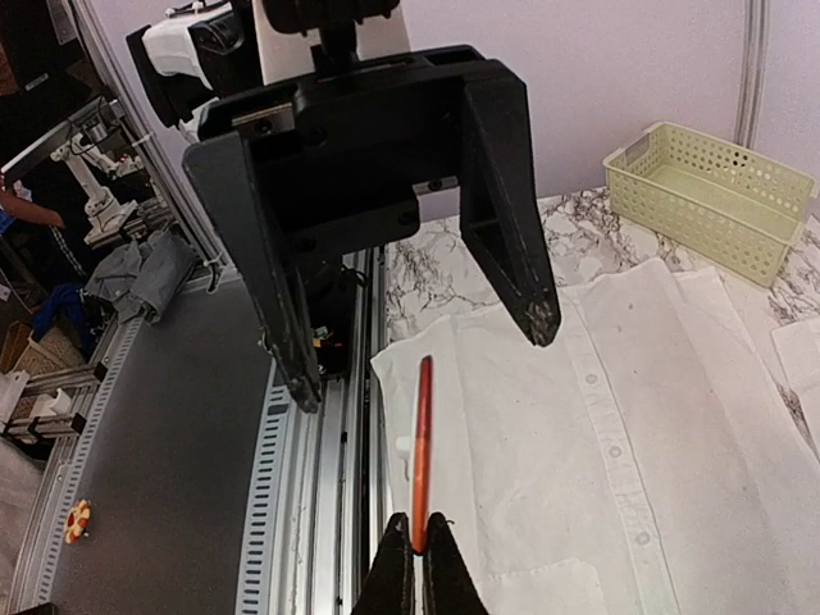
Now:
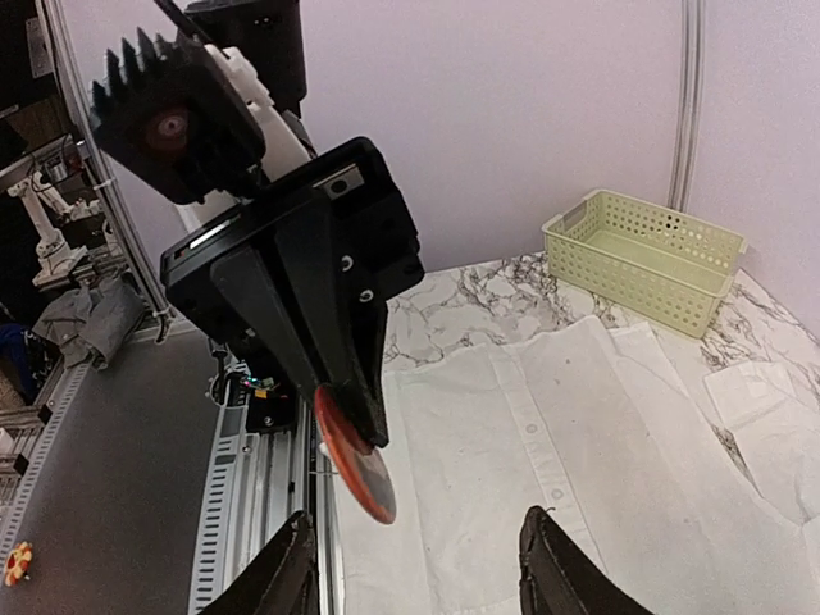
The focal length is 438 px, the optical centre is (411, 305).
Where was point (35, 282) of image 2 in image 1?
[86, 240]
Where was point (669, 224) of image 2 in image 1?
[736, 162]
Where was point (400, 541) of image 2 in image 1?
[452, 497]
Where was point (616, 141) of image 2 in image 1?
[679, 71]
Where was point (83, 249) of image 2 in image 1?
[133, 203]
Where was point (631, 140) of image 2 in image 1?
[694, 70]
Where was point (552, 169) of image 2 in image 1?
[612, 100]
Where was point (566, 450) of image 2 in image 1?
[627, 404]
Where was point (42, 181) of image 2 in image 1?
[82, 143]
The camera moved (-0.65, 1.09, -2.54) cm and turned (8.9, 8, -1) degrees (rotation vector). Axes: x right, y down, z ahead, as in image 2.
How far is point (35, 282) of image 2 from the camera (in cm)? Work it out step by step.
Same point in image 1: (86, 240)
Lens distortion: too large to triangulate
Estimated depth ≈ 96.7 cm
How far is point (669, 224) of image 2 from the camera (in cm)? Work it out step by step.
Same point in image 1: (736, 162)
Lens distortion: too large to triangulate
Estimated depth ≈ 65.4 cm
